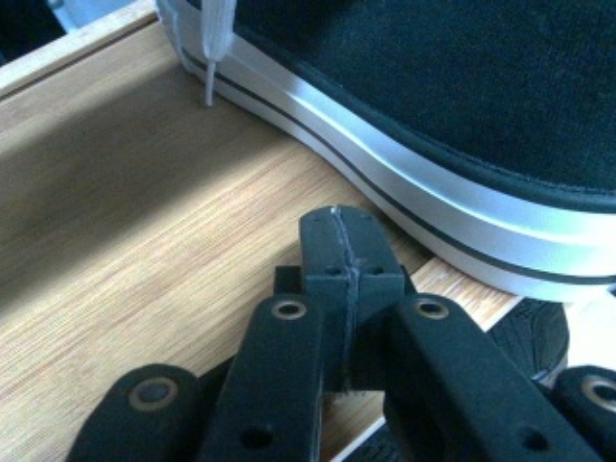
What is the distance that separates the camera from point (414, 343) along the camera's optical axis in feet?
0.216

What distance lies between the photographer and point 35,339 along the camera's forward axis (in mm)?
115

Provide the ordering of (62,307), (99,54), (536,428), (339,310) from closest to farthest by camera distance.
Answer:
1. (536,428)
2. (339,310)
3. (62,307)
4. (99,54)

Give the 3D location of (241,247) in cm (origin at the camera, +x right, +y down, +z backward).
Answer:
(-1.9, 0.5, -12.1)

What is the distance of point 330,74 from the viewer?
12.2 cm

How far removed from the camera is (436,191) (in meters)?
0.110

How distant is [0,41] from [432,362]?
4.989 ft

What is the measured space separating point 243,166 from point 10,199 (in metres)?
0.088

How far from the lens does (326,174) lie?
13.2 cm

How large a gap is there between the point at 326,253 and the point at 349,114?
0.052 m

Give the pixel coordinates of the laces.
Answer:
[210, 45]

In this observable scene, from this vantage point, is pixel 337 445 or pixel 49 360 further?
pixel 49 360

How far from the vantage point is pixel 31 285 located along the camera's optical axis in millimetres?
126

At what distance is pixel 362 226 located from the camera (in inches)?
3.70

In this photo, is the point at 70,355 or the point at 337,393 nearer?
the point at 337,393

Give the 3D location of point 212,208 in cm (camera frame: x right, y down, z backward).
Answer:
(-3.0, -0.7, -13.2)

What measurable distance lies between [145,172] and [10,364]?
0.071 meters

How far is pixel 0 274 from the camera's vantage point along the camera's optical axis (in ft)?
0.426
